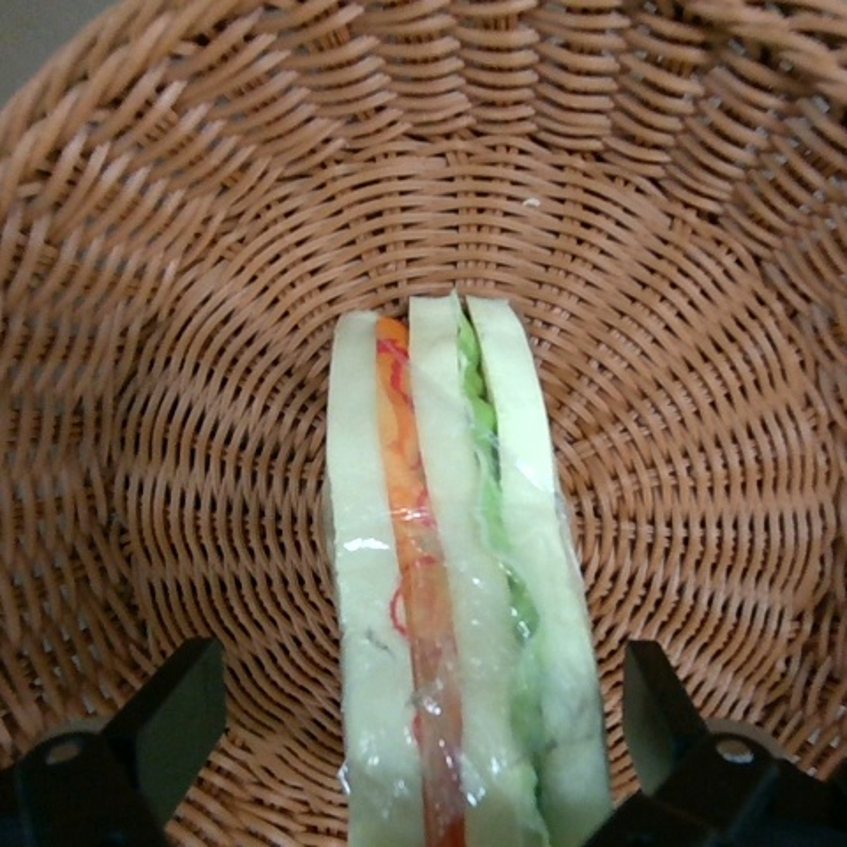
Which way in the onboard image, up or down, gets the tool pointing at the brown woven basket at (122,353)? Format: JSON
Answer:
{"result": "up"}
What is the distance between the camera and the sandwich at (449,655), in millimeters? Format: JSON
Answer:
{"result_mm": 125}
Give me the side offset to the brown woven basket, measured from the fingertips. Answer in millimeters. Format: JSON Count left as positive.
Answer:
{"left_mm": 93}
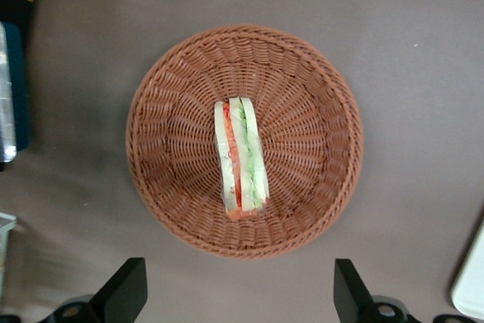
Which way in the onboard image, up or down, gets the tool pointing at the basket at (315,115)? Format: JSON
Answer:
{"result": "up"}
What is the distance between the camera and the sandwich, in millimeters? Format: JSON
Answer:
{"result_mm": 364}
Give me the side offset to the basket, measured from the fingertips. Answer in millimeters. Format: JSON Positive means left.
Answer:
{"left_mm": -78}
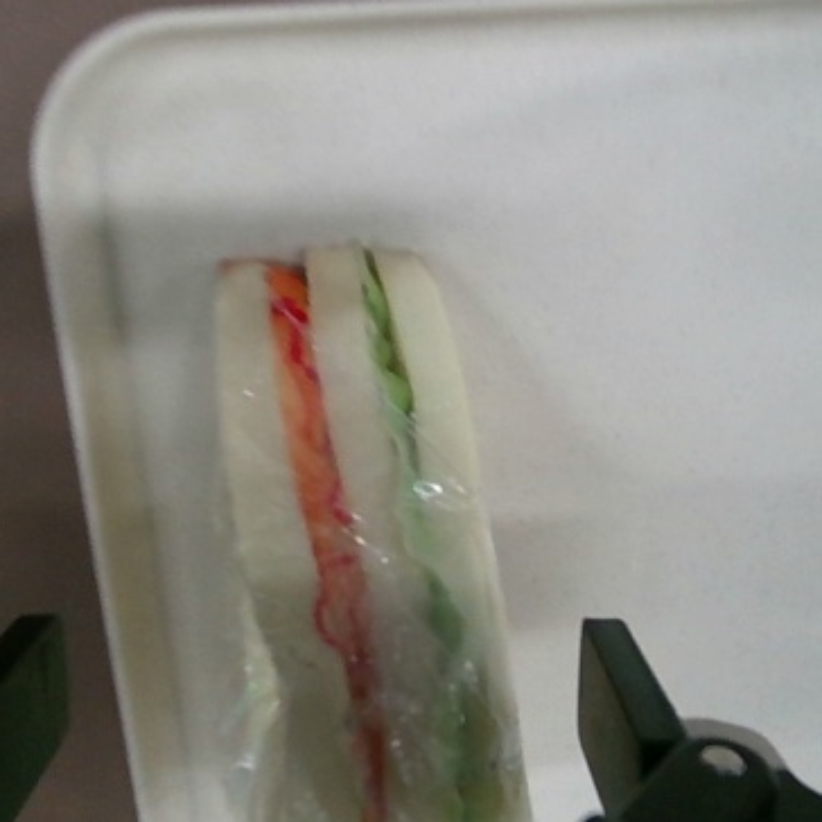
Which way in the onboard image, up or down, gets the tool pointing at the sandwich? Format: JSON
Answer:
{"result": "up"}
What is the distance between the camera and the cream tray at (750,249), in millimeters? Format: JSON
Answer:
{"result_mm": 200}
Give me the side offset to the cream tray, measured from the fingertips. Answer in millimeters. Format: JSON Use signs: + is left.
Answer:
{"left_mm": -94}
